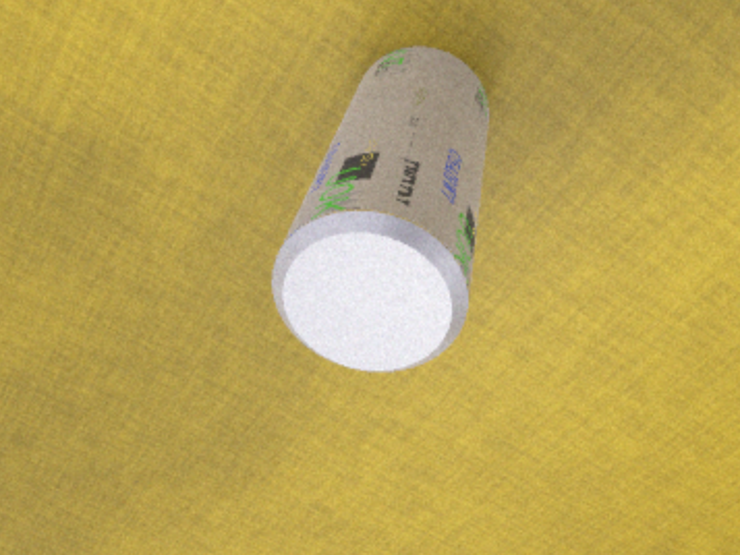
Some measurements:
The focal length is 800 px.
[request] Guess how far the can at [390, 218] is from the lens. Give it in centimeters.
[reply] approximately 20.1 centimeters
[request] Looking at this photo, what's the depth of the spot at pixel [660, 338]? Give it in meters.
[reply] approximately 0.365 meters
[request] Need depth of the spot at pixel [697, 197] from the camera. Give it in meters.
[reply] approximately 0.323 meters
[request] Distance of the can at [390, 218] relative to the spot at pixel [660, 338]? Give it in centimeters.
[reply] approximately 21.5 centimeters
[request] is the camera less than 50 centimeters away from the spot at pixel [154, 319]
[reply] yep
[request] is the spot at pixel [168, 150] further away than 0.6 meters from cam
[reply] nope
